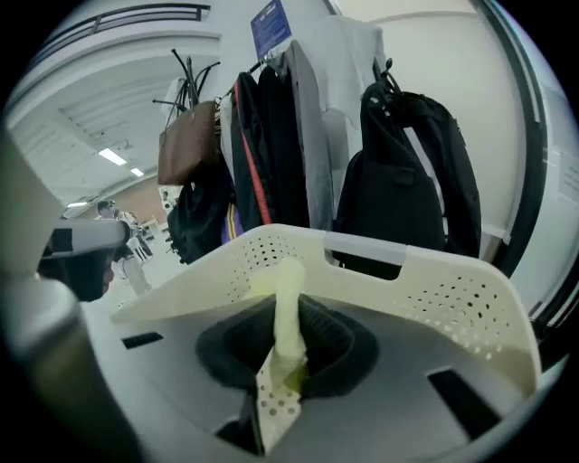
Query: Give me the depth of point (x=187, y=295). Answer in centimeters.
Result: Estimated at 11.2 centimeters.
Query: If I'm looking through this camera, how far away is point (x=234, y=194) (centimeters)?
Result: Point (x=234, y=194) sits about 51.5 centimeters away.
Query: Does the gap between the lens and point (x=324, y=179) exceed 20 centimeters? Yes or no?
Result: yes
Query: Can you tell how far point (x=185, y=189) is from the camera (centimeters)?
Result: Close to 47.6 centimeters.
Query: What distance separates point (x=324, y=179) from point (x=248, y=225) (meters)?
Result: That's roughly 0.303 meters.
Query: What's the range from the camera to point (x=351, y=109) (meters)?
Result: Depth: 0.274 meters.
